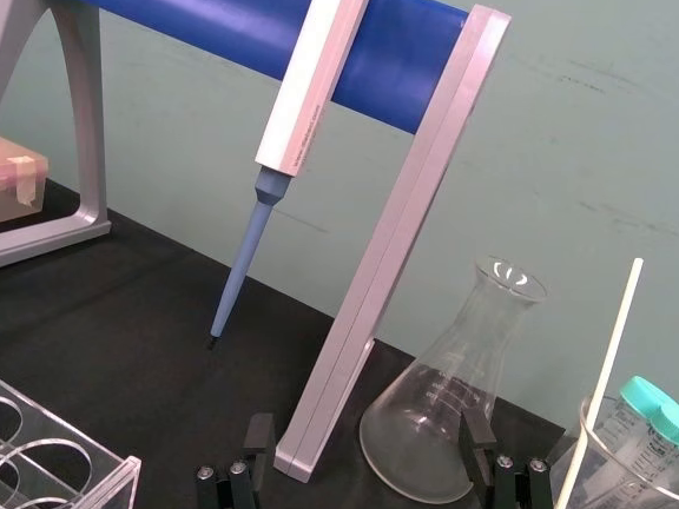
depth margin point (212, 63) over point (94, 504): 0.55 m
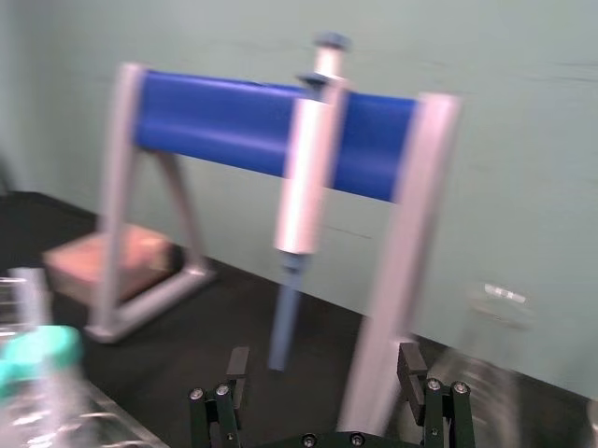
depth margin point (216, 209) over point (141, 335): 0.51 m
